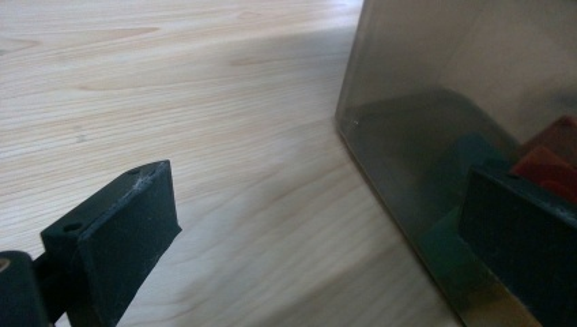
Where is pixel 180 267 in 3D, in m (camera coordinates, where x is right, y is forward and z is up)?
(-0.045, 0.122, -0.043)

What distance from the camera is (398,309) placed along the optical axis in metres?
0.126

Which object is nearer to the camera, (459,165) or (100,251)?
(100,251)

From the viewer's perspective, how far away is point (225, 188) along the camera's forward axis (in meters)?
0.147

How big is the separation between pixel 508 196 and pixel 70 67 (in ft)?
0.737

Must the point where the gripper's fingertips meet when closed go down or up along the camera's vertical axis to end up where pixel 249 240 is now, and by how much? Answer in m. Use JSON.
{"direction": "down", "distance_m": 0.027}

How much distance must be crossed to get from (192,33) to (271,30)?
6.1 centimetres

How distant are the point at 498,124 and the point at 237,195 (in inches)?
4.28

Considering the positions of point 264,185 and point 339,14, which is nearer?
point 264,185

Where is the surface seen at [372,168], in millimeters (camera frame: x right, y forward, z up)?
(44, 155, -2)

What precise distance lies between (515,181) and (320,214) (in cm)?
8.6

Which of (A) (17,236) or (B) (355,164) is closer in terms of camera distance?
(A) (17,236)

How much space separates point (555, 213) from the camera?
6.3 centimetres

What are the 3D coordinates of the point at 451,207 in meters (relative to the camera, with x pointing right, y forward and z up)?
(0.054, 0.098, -0.015)

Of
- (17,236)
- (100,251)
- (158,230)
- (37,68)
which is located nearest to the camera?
(100,251)

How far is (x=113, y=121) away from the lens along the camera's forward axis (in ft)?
0.523

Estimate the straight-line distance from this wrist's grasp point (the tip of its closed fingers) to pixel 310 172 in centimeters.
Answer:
4.7

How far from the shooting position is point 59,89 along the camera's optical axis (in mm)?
167

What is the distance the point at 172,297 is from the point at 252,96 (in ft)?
0.401

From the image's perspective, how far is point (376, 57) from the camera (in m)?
0.121

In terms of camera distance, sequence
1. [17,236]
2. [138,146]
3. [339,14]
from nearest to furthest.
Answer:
[17,236] < [138,146] < [339,14]

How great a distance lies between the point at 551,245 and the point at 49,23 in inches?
11.04

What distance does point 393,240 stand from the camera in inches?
5.63

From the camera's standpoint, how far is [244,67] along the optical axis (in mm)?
204

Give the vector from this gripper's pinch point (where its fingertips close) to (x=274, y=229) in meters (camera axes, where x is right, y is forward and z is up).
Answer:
(-0.016, 0.025, -0.023)

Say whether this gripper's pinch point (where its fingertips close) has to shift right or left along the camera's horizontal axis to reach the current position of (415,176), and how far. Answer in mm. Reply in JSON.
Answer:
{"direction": "right", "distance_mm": 39}

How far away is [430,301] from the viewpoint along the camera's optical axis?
0.425 feet
